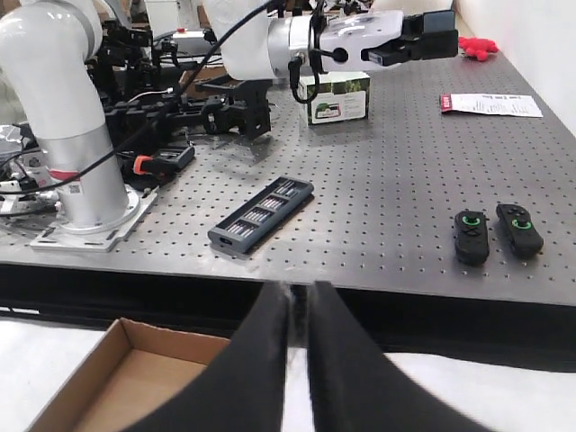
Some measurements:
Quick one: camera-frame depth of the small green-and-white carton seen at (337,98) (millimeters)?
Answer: Somewhere near 973 mm.
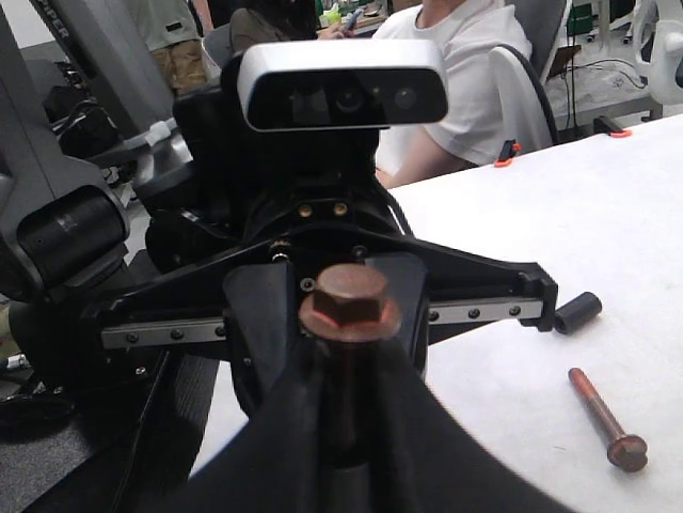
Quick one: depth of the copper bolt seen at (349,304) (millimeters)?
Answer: Somewhere near 86 mm.
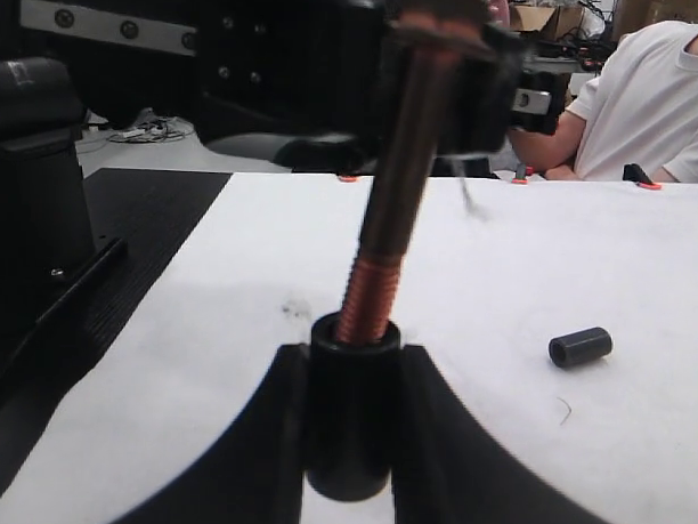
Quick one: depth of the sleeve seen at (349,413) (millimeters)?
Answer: Somewhere near 100 mm.
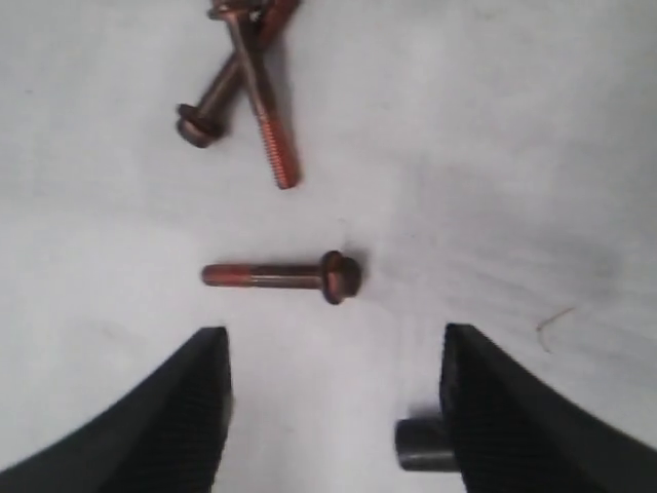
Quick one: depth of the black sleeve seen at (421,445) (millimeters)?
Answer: Somewhere near 190 mm.
